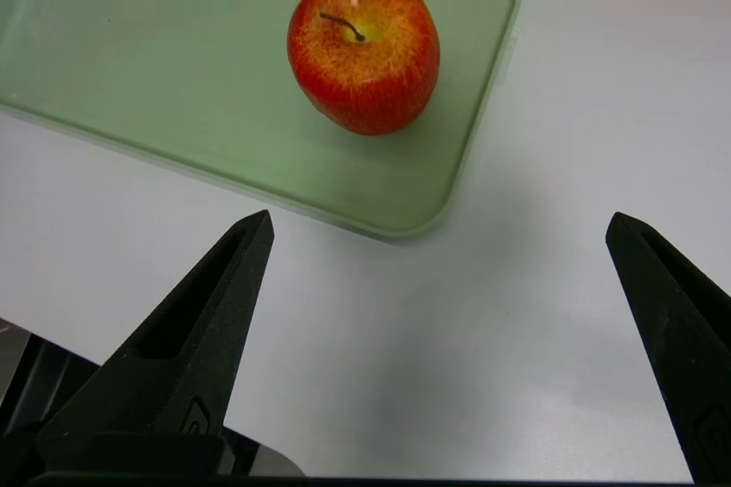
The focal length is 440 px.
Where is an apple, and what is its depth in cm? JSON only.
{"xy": [361, 41], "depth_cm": 21.0}
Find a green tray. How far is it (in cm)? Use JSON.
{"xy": [157, 75], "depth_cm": 30.9}
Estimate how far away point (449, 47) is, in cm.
27.1
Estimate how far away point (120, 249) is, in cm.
30.0
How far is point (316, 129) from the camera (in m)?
0.281
